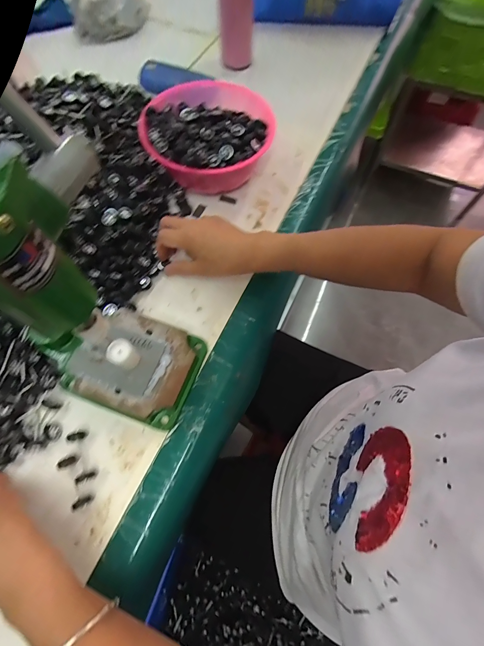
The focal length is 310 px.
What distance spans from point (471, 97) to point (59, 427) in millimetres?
1848

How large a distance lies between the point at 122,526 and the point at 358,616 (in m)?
0.23

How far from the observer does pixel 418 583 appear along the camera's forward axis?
0.614ft

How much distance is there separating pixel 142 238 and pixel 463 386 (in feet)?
1.31

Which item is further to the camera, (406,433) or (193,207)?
(193,207)

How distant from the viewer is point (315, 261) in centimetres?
38.6

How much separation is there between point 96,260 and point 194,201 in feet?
0.58

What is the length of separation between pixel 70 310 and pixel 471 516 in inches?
11.04

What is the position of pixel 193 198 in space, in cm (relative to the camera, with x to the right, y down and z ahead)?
(-7.7, -19.8, 49.3)

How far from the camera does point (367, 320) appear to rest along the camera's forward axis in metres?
1.25

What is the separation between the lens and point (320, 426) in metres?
0.45

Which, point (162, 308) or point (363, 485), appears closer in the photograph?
point (363, 485)

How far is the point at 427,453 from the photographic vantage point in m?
0.22

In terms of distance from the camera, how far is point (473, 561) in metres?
0.17

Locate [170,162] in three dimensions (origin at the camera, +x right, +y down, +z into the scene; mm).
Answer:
(-97, -218, 420)

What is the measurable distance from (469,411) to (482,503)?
0.06 meters

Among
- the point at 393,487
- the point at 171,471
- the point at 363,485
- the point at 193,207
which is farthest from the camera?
the point at 193,207

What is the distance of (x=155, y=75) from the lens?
0.60m

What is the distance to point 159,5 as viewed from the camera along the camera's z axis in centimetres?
103.3

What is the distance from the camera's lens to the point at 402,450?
24.0 centimetres

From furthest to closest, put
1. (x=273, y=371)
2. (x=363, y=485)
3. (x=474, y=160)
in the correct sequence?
1. (x=474, y=160)
2. (x=273, y=371)
3. (x=363, y=485)

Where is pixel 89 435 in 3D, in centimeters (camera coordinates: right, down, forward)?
(-17.5, 12.9, 35.5)

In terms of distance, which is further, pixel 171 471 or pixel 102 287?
pixel 102 287
